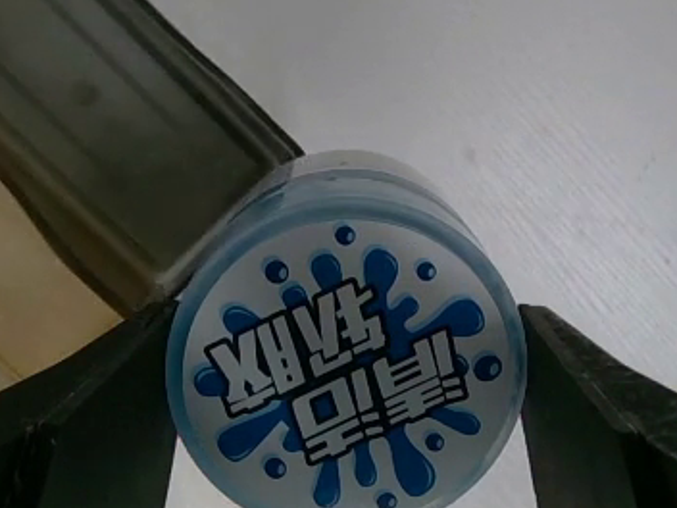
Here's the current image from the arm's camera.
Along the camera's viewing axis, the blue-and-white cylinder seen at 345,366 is 131 millimeters out.
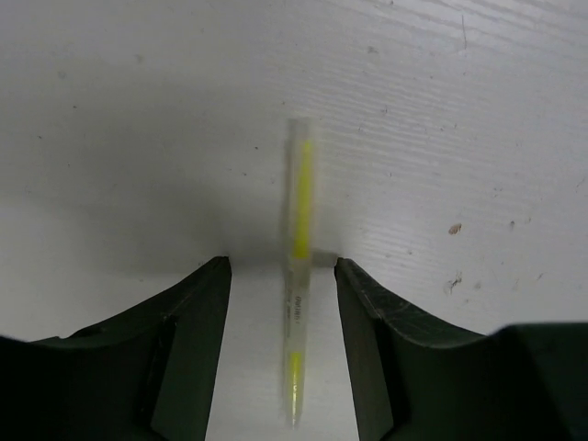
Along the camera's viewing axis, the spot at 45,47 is 113 millimeters out.
